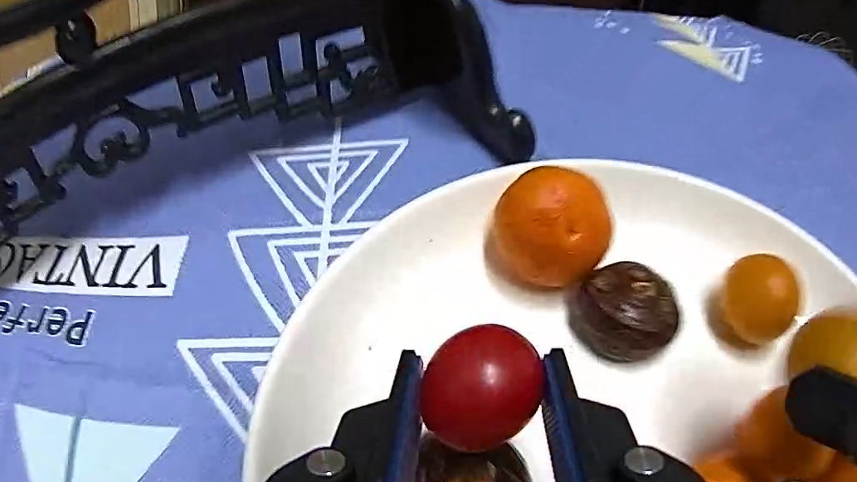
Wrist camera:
The red tomato at (481, 389) wider than 2 cm? (yes/no)

yes

To get to the white plate at (416, 280), must the small orange at (757, 299) move right or left in the picture?

left

From where the camera sits, is the white plate at (416, 280) farther or closer than the red tomato at (481, 389)?

farther

depth check: moving the red tomato at (481, 389) to the small orange at (757, 299), does it go closer to the camera or farther from it?

farther

For reaching the red tomato at (481, 389), does the white plate at (416, 280) go up or down in the picture?

down

Quick one: in the image, is the red tomato at (481, 389) right of the small orange at (757, 299) or left of it?

left

